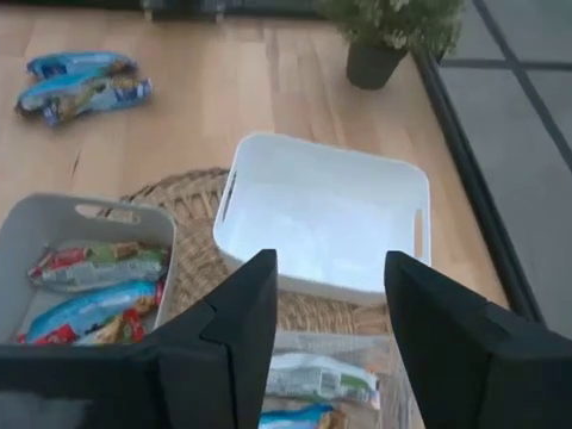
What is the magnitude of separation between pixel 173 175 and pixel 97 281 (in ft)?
0.503

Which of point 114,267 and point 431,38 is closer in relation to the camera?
point 114,267

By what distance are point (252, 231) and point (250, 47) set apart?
12.75 inches

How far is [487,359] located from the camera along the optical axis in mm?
60

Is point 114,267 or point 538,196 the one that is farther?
point 538,196

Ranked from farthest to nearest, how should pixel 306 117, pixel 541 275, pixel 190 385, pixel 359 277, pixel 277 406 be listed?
pixel 541 275 → pixel 306 117 → pixel 359 277 → pixel 277 406 → pixel 190 385

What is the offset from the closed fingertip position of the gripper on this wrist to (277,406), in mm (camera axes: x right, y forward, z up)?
(-20, 220, -146)

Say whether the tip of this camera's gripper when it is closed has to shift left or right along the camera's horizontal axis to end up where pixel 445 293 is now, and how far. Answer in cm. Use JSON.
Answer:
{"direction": "right", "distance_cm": 2.0}

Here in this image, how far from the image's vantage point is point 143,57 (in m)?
0.554

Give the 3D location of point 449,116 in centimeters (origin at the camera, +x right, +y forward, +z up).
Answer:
(24.0, 55.7, 14.3)

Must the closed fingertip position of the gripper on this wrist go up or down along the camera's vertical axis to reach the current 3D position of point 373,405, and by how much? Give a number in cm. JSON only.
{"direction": "down", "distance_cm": 15.2}

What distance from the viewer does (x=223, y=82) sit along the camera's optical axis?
21.61 inches

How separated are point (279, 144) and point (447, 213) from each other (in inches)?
9.50

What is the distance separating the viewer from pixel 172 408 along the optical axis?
41 mm

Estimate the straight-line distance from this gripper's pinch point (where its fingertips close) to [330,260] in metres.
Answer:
0.320

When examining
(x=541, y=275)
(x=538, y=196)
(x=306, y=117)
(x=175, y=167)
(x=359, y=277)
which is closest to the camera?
(x=359, y=277)

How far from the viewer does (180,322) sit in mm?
67

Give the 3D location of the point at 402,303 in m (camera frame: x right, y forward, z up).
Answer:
(0.028, 0.093, -0.021)

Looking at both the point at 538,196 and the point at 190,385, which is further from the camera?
the point at 538,196

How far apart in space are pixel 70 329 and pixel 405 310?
32.8cm

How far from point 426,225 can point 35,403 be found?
37.9cm

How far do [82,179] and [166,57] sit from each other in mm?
228

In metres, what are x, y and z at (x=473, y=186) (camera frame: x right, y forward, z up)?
(0.249, 0.504, 0.037)

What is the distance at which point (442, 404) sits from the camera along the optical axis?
0.074 metres

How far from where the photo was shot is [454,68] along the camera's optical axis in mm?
2190

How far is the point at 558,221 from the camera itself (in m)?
1.730

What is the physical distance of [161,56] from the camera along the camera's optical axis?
56.0cm
